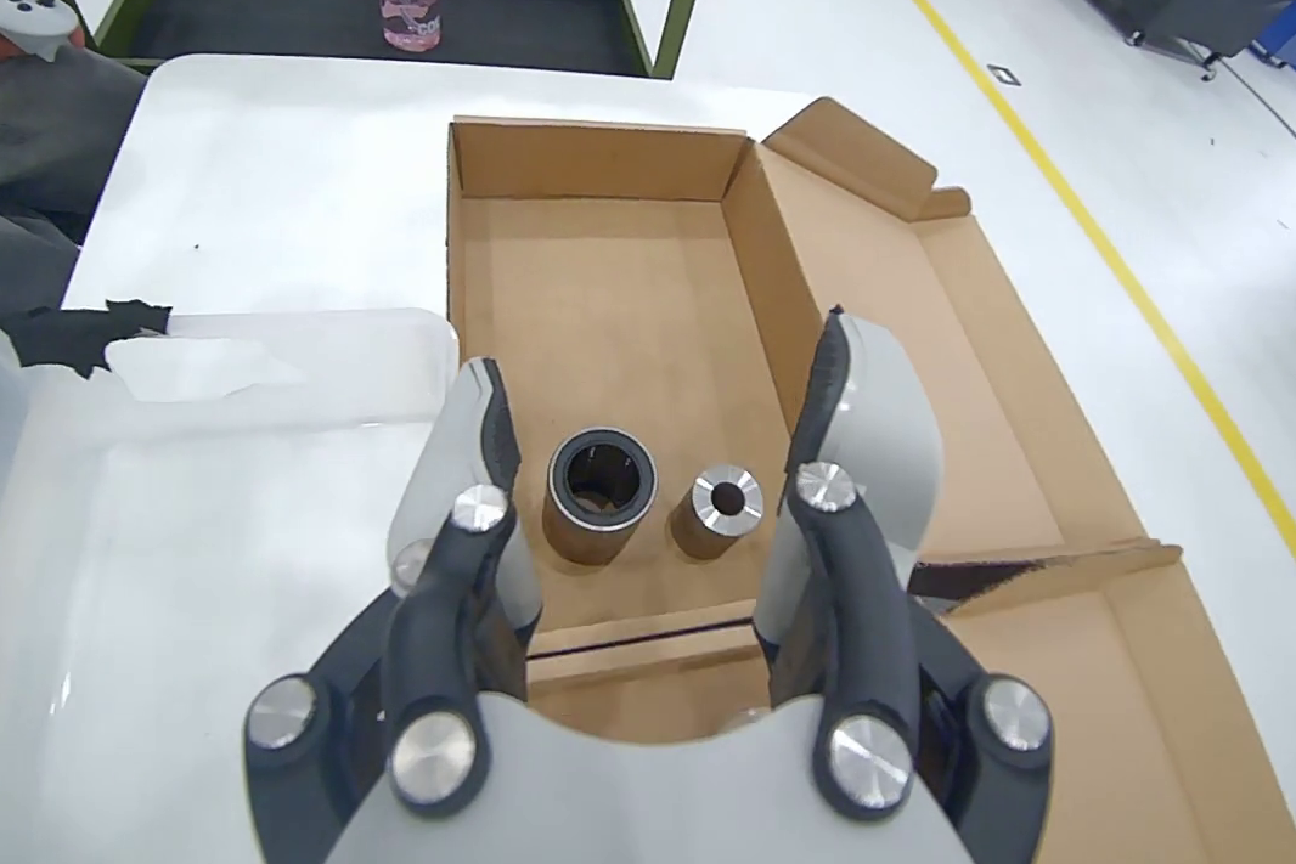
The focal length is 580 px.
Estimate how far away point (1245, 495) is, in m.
1.35
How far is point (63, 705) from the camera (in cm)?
23.7
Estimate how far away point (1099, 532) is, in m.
0.41
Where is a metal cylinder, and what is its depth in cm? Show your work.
Location: (576, 531)
Edges: (546, 489), (652, 503)
Size in pixels = sqrt((652 - 546)^2 + (503 - 489)^2) = 107 px
Real size: about 4.9 cm
Distance = focal length * real size / size in pixels = 580 * 4.9 / 107 = 26.6 cm
